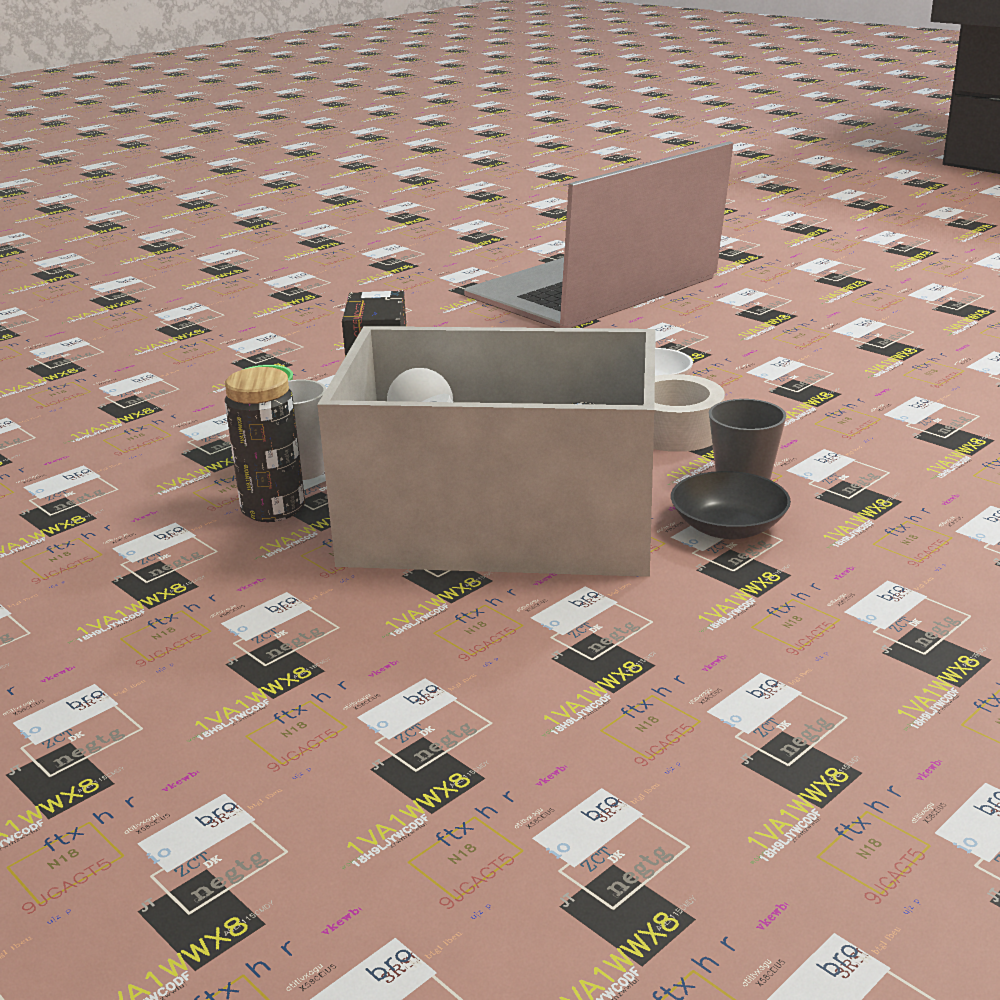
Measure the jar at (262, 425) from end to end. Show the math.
Physical size ≈ 15.6 cm
Opposite edges: (254, 368), (276, 521)
Apparent size = √((276 - 254)² + (521 - 368)²) = 155 px
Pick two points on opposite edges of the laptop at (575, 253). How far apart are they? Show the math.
Physical size ≈ 41.0 cm
Opposite edges: (464, 293), (725, 201)
Apparent size = √((725 - 464)² + (293 - 201)²) = 277 px
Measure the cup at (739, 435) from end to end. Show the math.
Physical size ≈ 7.0 cm
Opposite edges: (711, 431), (779, 441)
Apparent size = √((779 - 711)² + (441 - 431)²) = 69 px
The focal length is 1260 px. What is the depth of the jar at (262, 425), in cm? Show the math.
Distance = focal length · physical size / apparent size = 1260 · 15.6 / 155 = 126.8 cm
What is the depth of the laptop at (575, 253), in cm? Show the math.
Distance = focal length · physical size / apparent size = 1260 · 41.0 / 277 = 186.5 cm
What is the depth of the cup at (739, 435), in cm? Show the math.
Distance = focal length · physical size / apparent size = 1260 · 7.0 / 69 = 127.8 cm
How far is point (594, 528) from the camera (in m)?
1.16
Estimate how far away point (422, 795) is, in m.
0.92
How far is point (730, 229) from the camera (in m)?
2.16
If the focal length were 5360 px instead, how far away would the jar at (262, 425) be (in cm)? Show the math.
Distance = focal length · physical size / apparent size = 5360 · 15.6 / 155 = 539.5 cm
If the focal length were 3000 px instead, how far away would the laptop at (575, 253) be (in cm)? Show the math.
Distance = focal length · physical size / apparent size = 3000 · 41.0 / 277 = 444.0 cm
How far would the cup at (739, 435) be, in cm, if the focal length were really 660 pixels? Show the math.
Distance = focal length · physical size / apparent size = 660 · 7.0 / 69 = 67.0 cm
